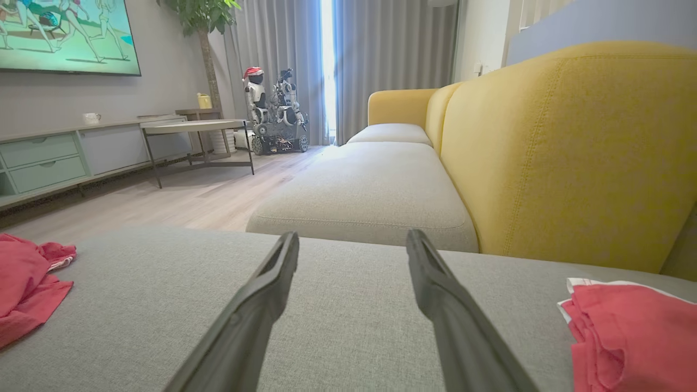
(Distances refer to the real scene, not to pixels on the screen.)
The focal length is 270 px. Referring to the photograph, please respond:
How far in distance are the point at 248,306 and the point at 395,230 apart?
1.722 feet

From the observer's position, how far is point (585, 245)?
463 millimetres

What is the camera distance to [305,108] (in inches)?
143.45

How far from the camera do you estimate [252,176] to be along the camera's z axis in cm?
231.2

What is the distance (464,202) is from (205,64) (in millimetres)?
3686

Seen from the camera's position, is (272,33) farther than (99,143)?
Yes

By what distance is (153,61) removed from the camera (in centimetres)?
259.8

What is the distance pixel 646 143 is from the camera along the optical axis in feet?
1.256

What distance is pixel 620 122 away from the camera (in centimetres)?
38.3

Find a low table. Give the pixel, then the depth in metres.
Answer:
(197,127), 1.966 metres

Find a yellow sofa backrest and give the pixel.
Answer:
(566, 147)

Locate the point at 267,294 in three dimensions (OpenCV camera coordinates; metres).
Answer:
(-0.024, 0.023, 0.079)

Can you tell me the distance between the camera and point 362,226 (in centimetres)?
59.6

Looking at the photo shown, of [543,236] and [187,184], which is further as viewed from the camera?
[187,184]

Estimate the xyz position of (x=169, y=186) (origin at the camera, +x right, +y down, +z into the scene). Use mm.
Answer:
(-1444, -254, 2129)

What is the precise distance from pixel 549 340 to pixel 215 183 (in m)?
2.318

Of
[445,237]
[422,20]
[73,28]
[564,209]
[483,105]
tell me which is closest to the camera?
[564,209]

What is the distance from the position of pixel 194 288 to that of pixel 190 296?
1.5 cm

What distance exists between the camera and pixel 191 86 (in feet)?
10.182
